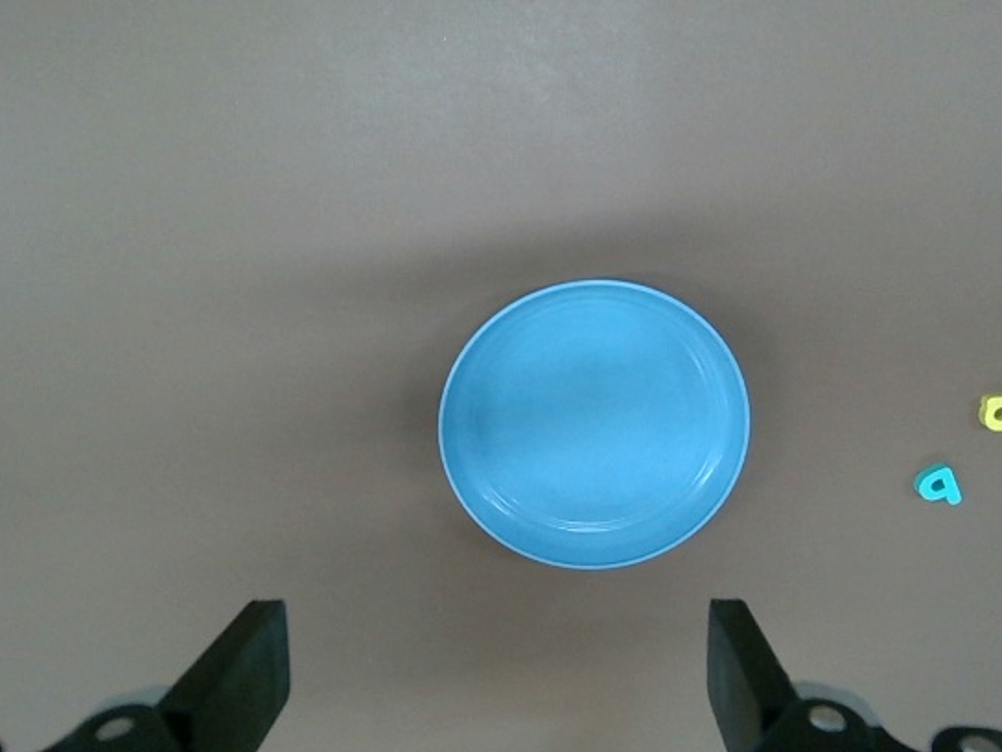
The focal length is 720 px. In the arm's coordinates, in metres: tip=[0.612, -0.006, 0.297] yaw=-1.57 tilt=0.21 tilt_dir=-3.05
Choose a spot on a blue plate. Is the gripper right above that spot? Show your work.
Blue plate: pixel (595, 415)
Going straight down, the gripper lands at: (517, 309)
Gap right in the picture ≈ 0.049 m
Gap up in the picture ≈ -0.075 m
Picture right, in the arm's axes = (cos(yaw), sin(yaw)) = (cos(-1.57), sin(-1.57)) = (0.001, -1.000)
Picture up, in the arm's axes = (-sin(yaw), cos(yaw)) = (1.000, 0.001)
Move = gap right · picture right + gap up · picture up = 0.049 · (0.001, -1.000) + (-0.075) · (1.000, 0.001) = (-0.075, -0.049) m
Goal = tip + move = (0.612, -0.006) + (-0.075, -0.049) = (0.537, -0.055) m
Length of the move = √((-0.075)² + (-0.049)²) = 0.090 m
Lined up (within 0.02 m)? 0.090 ≥ 0.02, so no
